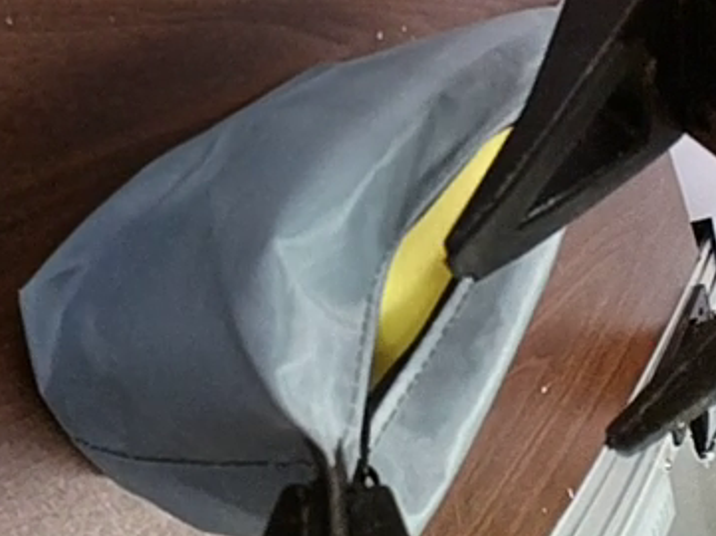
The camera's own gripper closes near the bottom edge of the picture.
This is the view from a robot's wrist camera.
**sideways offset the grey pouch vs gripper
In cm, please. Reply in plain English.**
I'd say 2 cm to the left.

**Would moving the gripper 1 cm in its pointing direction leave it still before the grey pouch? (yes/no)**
Yes

